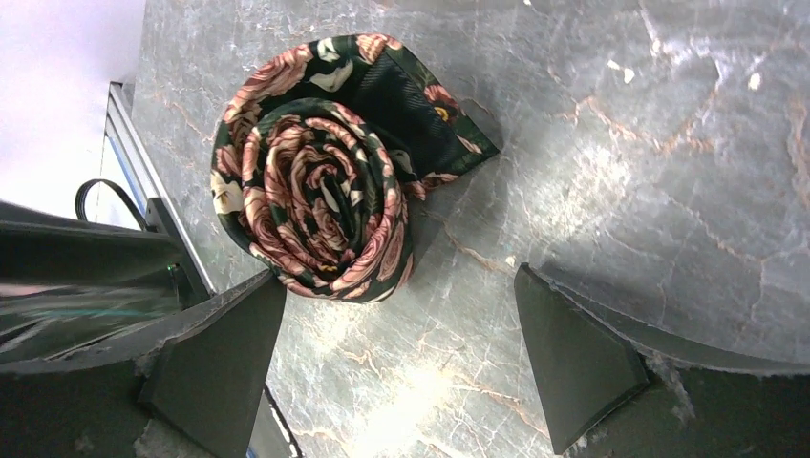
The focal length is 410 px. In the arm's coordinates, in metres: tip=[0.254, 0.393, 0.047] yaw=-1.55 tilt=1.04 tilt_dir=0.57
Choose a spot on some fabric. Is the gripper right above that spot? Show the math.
Fabric: pixel (347, 134)
Spot straight below the gripper: (398, 276)
Offset right in the picture ≈ -0.014 m
Offset up in the picture ≈ 0.051 m
Picture right, in the arm's axes = (cos(yaw), sin(yaw)) = (cos(-1.55), sin(-1.55)) = (0.021, -1.000)
Picture up, in the arm's axes = (-sin(yaw), cos(yaw)) = (1.000, 0.021)
Move = offset right · picture right + offset up · picture up = -0.014 · (0.021, -1.000) + 0.051 · (1.000, 0.021) = (0.051, 0.015) m
Goal = tip + move = (0.254, 0.393) + (0.051, 0.015) = (0.305, 0.408) m
Length of the move = √(0.051² + 0.015²) = 0.053 m
Lined up (within 0.02 m)? 0.053 ≥ 0.02, so no
